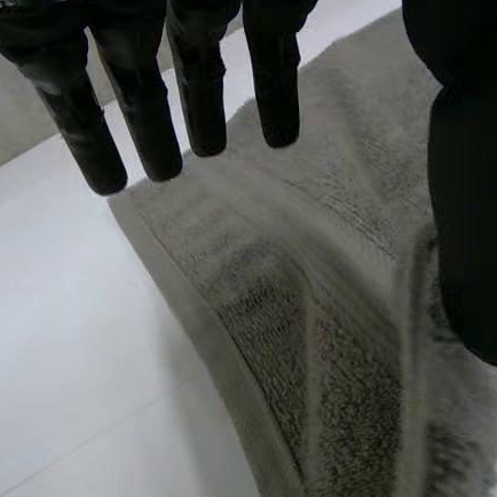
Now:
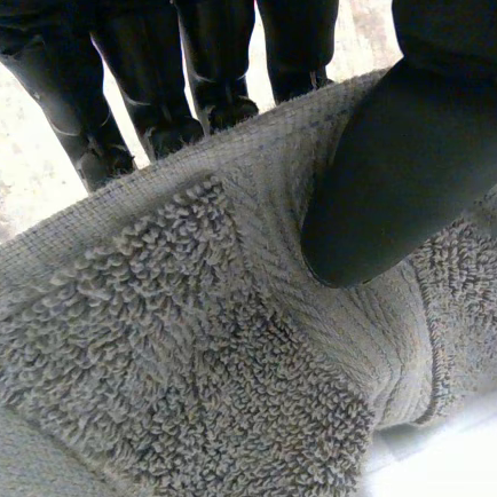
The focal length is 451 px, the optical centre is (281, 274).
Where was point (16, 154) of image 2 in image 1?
out of view
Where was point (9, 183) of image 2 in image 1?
out of view
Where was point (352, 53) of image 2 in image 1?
out of view
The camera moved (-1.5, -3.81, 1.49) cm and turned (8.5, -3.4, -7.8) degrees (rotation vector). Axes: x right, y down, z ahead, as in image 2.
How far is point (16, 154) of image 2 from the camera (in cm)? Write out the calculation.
Same point in image 1: out of view, so can't triangulate
Depth by eye: about 59.3 cm
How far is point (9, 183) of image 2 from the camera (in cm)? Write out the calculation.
Same point in image 1: out of view, so can't triangulate
Depth by eye: about 60.8 cm
